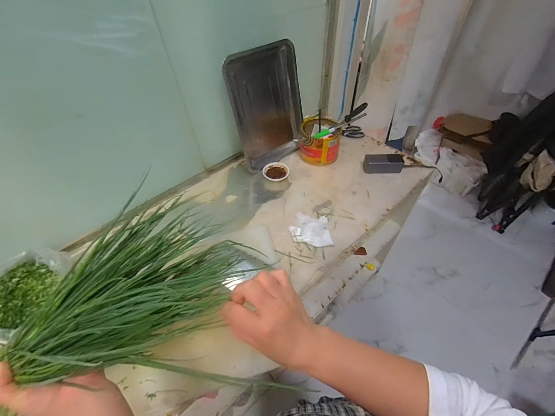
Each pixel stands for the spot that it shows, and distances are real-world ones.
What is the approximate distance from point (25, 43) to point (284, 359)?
68.5cm

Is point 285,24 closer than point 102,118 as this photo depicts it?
No

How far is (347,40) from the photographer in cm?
93.7

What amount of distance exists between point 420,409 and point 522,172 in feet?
5.217

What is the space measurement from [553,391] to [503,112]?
4.950ft

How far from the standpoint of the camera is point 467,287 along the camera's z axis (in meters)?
1.324

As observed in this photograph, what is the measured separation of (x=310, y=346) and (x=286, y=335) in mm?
39

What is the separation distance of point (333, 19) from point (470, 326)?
1.501 meters

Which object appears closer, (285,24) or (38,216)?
(38,216)

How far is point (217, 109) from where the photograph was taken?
2.568ft

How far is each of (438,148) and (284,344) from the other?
1.899 metres

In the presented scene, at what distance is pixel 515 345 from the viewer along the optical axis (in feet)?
3.856

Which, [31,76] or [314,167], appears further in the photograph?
[314,167]

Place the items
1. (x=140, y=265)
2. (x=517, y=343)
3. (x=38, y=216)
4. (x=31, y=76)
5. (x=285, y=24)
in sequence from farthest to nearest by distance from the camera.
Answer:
(x=517, y=343) → (x=285, y=24) → (x=38, y=216) → (x=31, y=76) → (x=140, y=265)

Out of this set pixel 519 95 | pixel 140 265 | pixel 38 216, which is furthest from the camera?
pixel 519 95

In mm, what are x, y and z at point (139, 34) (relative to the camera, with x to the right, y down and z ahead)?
(-304, -383, 557)

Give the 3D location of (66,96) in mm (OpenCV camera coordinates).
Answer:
(-446, -236, 534)

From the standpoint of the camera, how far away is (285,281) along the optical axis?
317 millimetres

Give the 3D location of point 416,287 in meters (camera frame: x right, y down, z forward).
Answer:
(0.740, 0.425, 1.343)

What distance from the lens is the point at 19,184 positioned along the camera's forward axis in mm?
542

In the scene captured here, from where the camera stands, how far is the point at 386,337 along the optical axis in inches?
48.06

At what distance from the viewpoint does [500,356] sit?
1166mm

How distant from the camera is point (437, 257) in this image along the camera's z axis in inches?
61.11
